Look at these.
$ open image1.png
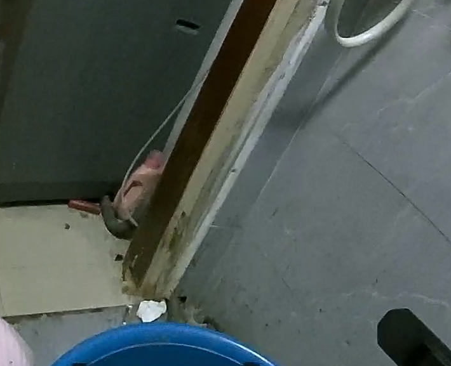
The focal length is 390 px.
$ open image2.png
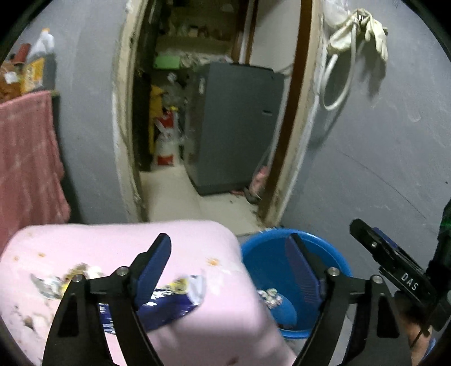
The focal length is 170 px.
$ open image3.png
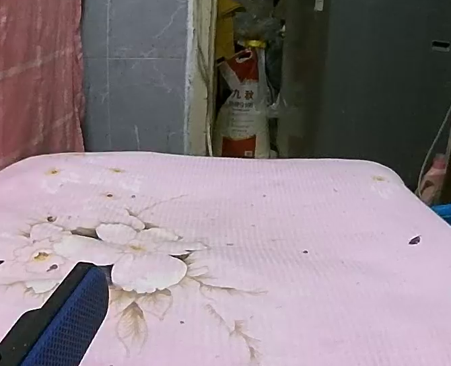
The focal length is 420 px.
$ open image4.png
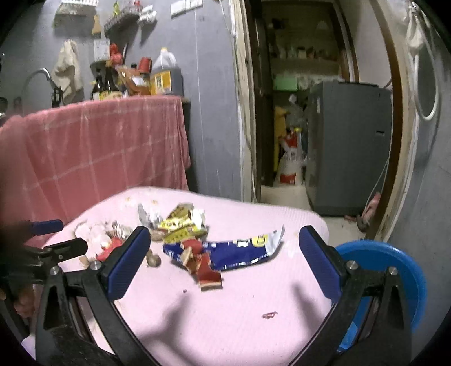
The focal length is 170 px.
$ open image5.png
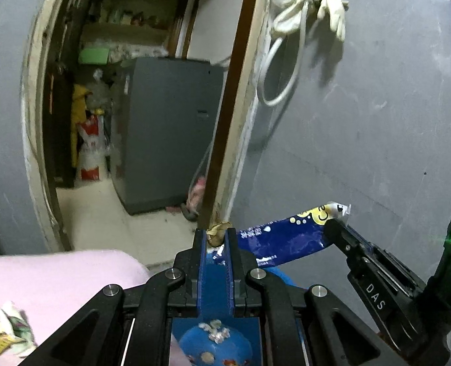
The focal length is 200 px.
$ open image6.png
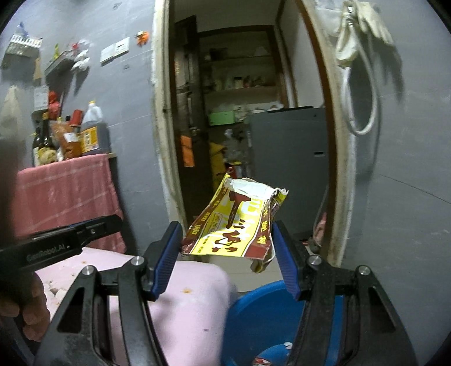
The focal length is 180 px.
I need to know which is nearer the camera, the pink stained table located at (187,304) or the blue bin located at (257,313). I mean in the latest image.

The pink stained table.

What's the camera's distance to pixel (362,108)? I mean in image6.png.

503 millimetres.

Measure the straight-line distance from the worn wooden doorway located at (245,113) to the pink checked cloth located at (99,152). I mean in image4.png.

511 millimetres.

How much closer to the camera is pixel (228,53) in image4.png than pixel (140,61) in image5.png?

167 millimetres.

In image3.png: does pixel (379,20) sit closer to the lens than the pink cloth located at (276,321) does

No.

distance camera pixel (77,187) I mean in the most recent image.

426 millimetres.

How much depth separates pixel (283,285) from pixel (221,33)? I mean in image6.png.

1183 millimetres.

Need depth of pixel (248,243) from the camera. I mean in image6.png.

102 millimetres.

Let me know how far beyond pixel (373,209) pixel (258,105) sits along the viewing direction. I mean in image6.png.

1210 millimetres.

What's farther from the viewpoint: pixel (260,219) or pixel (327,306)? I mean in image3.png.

Pixel (260,219).

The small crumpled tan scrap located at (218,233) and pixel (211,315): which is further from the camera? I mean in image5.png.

Pixel (211,315).

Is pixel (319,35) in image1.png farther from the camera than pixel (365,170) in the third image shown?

Yes.

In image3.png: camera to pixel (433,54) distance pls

1148 millimetres.

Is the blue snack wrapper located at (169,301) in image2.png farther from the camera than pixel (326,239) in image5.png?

No.

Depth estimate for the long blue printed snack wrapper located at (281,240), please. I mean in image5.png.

185 millimetres.

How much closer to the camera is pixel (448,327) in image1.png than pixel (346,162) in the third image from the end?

301 millimetres.

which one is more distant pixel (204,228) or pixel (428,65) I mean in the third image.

Pixel (428,65).

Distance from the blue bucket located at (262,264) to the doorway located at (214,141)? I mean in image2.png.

734 millimetres.

